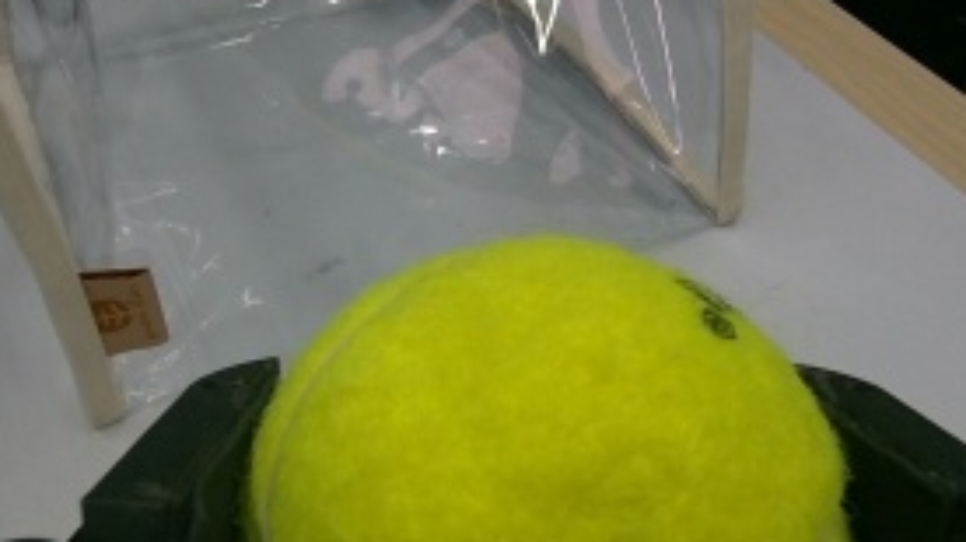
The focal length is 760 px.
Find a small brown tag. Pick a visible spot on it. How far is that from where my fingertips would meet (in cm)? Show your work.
Where the fingertips would meet: at (524, 410), depth ≈ 11.2 cm
Small brown tag: at (117, 288), depth ≈ 20.0 cm
Forward = object depth − fingertip depth = 20.0 − 11.2 = 8.8 cm
Right of the fingertips ≈ -10.0 cm
Down from the fingertips ≈ -2.7 cm
Total distance = √(forward² + right² + down²) = √(8.8² + (-10.0)² + (-2.7)²) = 13.6 cm
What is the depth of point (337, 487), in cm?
6.9
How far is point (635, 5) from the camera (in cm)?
40.1
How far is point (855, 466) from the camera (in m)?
0.081
